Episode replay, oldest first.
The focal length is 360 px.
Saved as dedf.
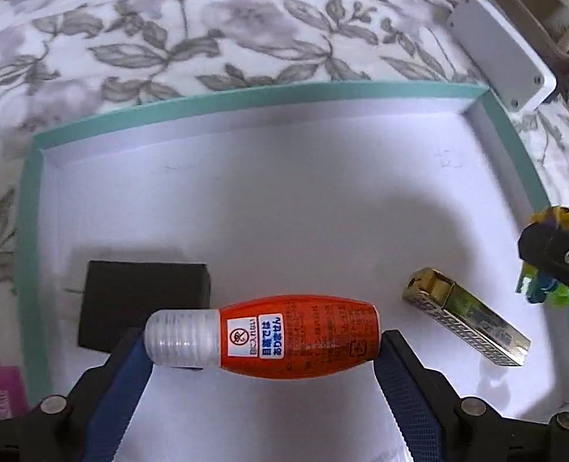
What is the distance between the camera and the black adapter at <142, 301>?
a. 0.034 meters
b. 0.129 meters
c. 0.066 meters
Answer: b.
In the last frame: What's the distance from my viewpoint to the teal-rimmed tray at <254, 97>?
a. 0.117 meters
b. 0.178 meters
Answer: b.
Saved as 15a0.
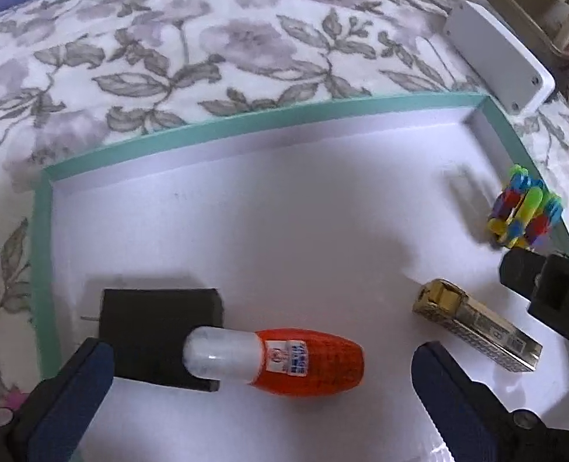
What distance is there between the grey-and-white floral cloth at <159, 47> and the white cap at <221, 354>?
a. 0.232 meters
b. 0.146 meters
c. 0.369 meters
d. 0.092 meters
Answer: a.
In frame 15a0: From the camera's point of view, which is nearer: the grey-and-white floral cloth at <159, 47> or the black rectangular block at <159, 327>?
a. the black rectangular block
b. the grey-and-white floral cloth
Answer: a.
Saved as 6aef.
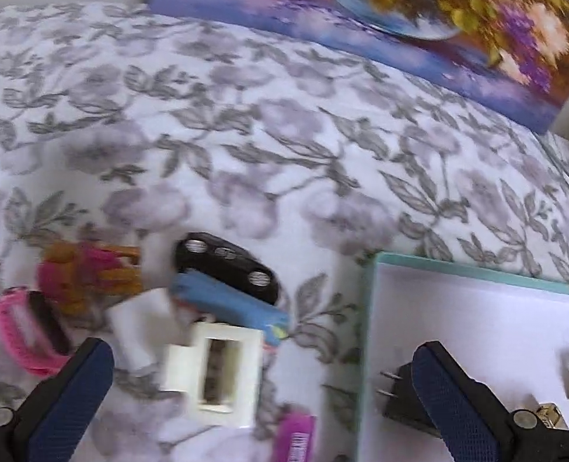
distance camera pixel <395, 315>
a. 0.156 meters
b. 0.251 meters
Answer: b.
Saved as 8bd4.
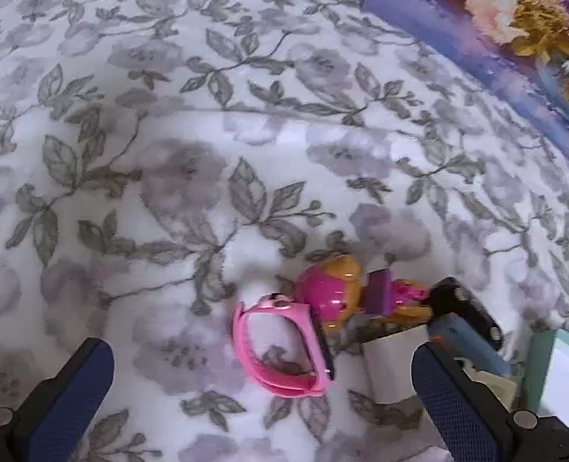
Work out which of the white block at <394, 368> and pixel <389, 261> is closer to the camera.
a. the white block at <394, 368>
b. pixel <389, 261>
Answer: a.
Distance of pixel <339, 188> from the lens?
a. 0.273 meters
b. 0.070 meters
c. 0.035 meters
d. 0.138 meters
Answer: a.
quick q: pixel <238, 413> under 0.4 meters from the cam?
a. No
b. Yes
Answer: b.
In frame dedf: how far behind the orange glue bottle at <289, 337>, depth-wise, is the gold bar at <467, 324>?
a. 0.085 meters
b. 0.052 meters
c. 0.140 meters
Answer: b.
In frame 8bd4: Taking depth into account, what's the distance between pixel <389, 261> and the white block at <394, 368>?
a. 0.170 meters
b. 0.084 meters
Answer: b.
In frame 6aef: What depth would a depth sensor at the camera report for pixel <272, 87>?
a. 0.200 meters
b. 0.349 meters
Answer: b.
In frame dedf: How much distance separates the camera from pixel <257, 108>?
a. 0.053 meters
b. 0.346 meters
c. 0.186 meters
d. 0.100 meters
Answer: c.
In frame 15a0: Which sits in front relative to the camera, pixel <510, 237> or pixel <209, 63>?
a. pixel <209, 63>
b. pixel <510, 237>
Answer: b.
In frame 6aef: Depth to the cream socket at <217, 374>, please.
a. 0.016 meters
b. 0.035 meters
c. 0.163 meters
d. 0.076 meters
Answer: c.
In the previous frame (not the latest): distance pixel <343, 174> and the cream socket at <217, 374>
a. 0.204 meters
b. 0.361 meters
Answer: a.
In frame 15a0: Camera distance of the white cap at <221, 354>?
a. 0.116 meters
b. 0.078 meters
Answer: a.
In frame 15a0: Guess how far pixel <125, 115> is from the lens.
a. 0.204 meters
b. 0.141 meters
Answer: a.
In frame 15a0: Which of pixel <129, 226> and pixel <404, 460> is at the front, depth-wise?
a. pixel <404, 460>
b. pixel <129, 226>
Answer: a.
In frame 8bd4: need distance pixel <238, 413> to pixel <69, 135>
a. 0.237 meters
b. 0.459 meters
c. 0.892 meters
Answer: a.
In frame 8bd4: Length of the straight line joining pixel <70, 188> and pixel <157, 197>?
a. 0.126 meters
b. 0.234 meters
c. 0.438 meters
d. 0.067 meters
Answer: d.
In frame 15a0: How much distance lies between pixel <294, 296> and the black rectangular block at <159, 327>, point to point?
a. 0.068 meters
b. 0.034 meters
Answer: a.
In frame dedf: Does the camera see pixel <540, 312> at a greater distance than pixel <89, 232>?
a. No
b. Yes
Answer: b.
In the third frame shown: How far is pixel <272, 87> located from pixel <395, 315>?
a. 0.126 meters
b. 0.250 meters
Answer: b.
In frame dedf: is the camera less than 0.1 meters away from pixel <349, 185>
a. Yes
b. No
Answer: b.
